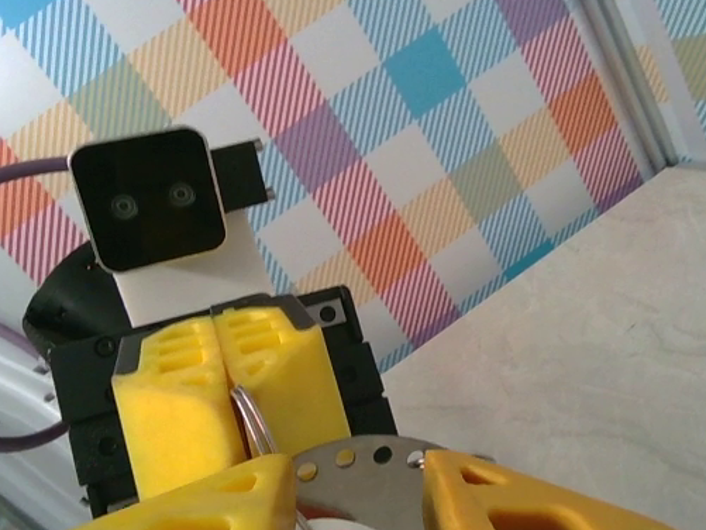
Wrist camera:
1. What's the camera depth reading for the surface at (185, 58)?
66.7 centimetres.
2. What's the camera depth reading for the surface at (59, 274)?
24.0 centimetres.
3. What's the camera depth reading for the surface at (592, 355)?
56.0 centimetres.
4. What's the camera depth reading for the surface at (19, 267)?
67.7 centimetres.
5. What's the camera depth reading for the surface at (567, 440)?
48.9 centimetres.
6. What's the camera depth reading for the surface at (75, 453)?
16.5 centimetres.
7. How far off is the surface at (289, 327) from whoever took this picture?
14.0 centimetres.
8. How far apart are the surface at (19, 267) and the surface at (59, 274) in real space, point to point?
52.1 centimetres.
